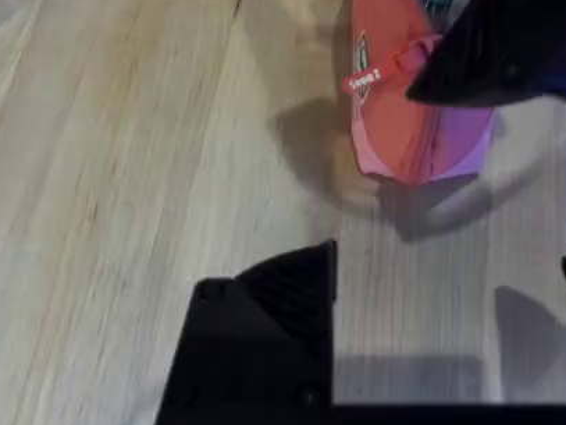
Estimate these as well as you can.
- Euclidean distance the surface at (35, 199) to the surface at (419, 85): 24.9 centimeters
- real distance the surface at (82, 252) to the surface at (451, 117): 22.4 centimeters
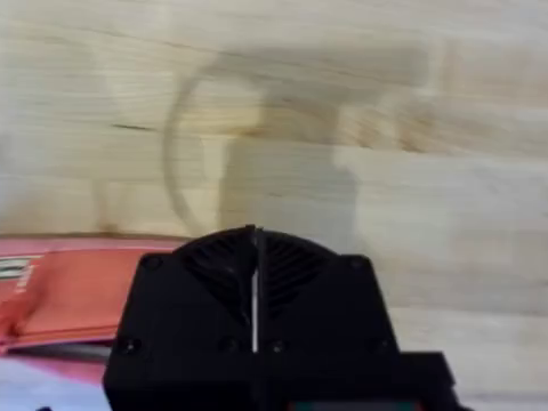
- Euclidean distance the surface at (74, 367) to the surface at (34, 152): 16.6 centimeters
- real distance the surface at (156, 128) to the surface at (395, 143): 19.2 centimeters
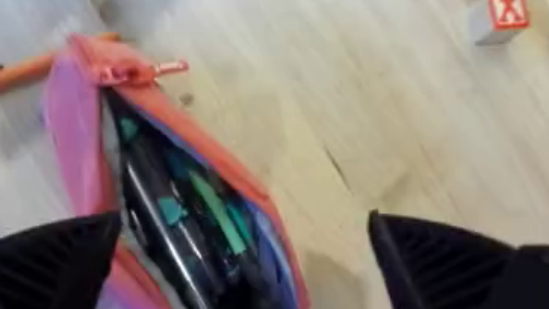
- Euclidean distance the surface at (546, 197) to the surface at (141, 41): 33.2 centimeters
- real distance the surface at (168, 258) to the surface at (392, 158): 18.6 centimeters
